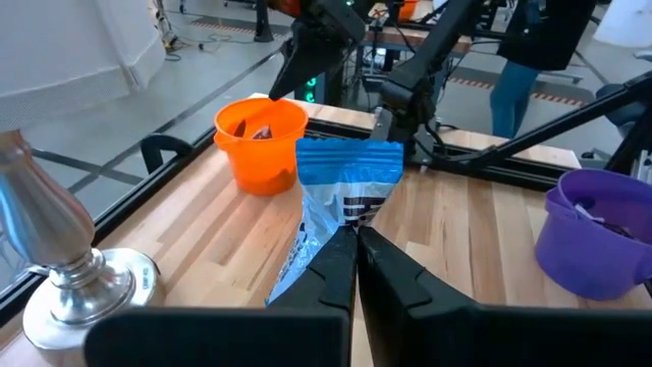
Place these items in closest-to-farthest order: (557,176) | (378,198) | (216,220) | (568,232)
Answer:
(378,198) < (568,232) < (216,220) < (557,176)

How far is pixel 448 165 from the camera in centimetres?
62.6

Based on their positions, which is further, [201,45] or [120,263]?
[201,45]

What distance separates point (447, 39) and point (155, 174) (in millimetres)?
544

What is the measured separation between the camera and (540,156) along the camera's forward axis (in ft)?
2.230

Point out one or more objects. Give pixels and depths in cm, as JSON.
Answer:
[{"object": "blue-white candy", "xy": [341, 199], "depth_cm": 10.7}]

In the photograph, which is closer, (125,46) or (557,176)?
(125,46)

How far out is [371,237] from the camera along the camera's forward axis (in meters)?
0.095

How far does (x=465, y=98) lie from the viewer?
3.076m

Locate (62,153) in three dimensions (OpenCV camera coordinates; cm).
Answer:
(-180.6, -22.5, 222.0)

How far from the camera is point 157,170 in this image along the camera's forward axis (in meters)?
0.566

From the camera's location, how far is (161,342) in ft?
0.116

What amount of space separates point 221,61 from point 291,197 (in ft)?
12.093

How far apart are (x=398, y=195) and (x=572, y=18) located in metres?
1.457

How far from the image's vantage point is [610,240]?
0.357 meters

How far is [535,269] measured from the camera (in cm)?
45.7

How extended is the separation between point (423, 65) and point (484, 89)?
3173 millimetres

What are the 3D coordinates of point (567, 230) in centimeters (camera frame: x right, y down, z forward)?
(29.1, 5.4, 39.6)
